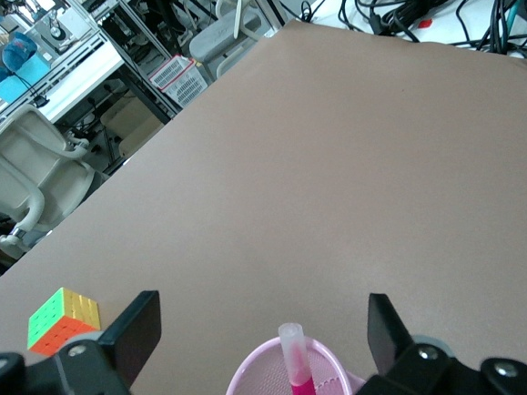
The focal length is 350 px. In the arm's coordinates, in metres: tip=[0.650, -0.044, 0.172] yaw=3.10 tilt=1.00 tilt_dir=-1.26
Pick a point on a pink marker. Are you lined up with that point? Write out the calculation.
Pink marker: at (293, 340)
Going straight down, the gripper lands at: (332, 367)
Offset right in the picture ≈ -0.018 m
Offset up in the picture ≈ 0.013 m
Picture right, in the arm's axes = (cos(yaw), sin(yaw)) = (cos(3.10), sin(3.10)) = (-0.999, 0.042)
Picture up, in the arm's axes = (-sin(yaw), cos(yaw)) = (-0.042, -0.999)
Move = offset right × picture right + offset up × picture up = -0.018 × (-0.999, 0.042) + 0.013 × (-0.042, -0.999) = (0.017, -0.014) m
New position = tip + move = (0.650, -0.044) + (0.017, -0.014) = (0.667, -0.058) m
Length of the move = √(0.017² + (-0.014)²) = 0.022 m
Lined up (within 0.02 m)? 0.022 ≥ 0.02, so no
